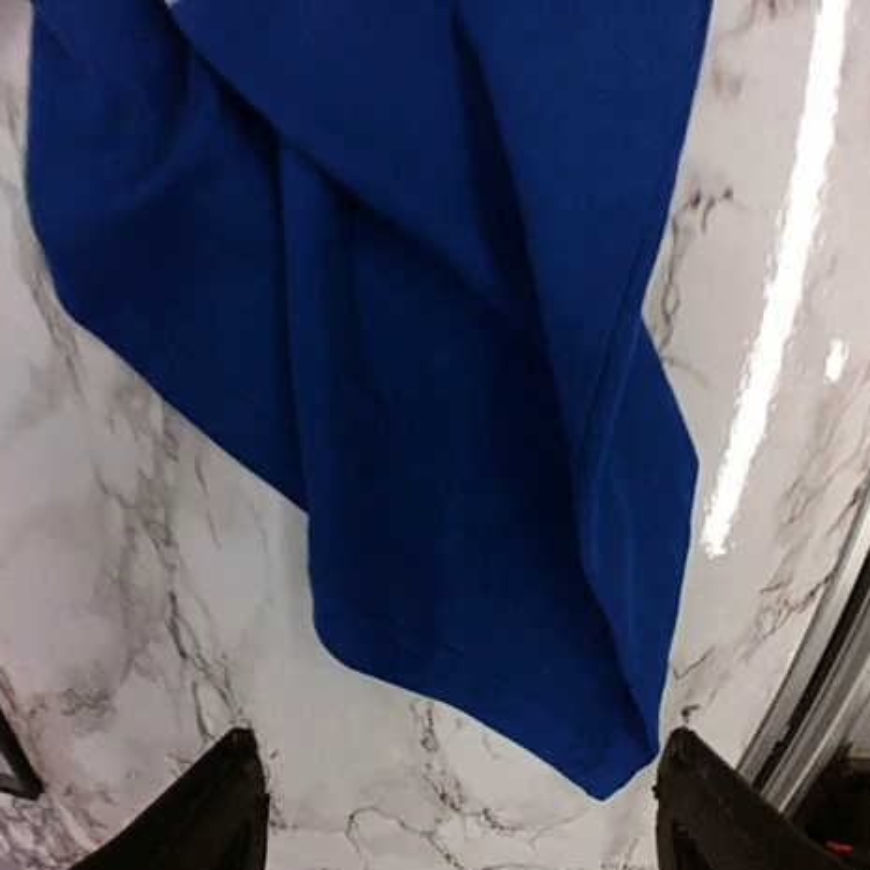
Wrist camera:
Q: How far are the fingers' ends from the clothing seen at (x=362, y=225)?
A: around 13.8 cm
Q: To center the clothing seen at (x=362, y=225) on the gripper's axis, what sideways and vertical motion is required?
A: 2.8 cm left, 7.0 cm up
